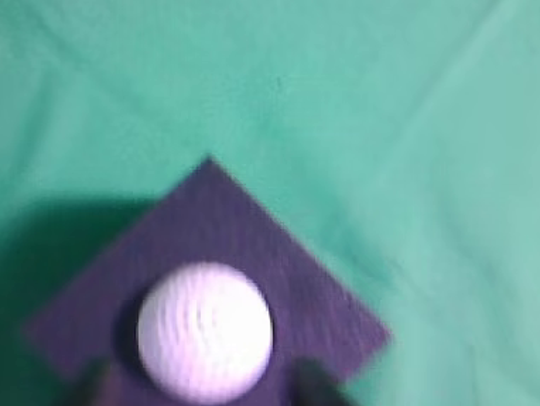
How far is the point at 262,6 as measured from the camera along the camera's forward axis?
321 mm

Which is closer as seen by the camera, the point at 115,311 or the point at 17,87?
the point at 115,311

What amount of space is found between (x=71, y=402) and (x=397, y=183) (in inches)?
9.48

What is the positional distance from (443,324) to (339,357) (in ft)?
0.342

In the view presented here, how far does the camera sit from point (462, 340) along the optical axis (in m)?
0.309

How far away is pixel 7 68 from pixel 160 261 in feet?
0.478

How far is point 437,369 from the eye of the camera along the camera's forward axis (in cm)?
30.6

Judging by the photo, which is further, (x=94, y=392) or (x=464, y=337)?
(x=464, y=337)

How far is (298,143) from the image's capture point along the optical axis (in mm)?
314

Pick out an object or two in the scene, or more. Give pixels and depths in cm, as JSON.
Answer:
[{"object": "ball", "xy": [204, 333], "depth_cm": 19.9}]

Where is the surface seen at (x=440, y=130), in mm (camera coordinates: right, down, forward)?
(76, -32, 322)

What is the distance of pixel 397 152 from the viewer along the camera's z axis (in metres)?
0.319

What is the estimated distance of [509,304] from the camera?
1.029 feet

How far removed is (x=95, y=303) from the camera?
8.35 inches

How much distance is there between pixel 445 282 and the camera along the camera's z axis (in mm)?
312

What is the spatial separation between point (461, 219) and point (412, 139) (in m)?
0.042

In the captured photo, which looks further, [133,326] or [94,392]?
[133,326]

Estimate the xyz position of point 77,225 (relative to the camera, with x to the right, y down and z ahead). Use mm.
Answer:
(-84, 10, 298)
